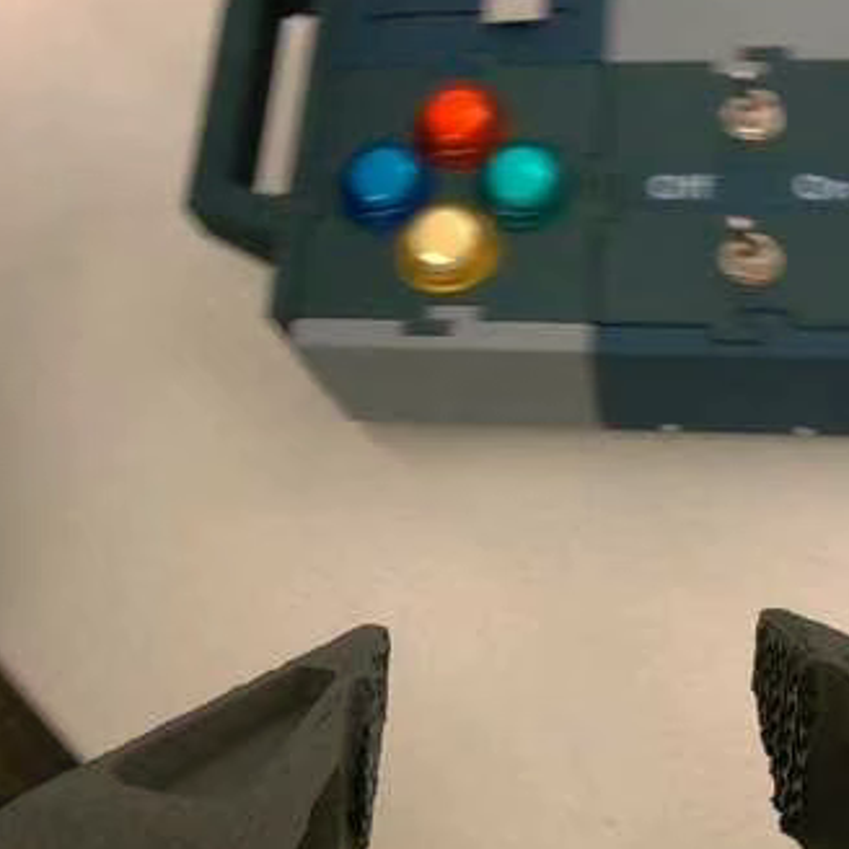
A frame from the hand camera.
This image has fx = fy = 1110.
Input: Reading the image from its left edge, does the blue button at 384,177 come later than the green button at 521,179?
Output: no
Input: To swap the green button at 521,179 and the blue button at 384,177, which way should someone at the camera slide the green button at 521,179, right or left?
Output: left
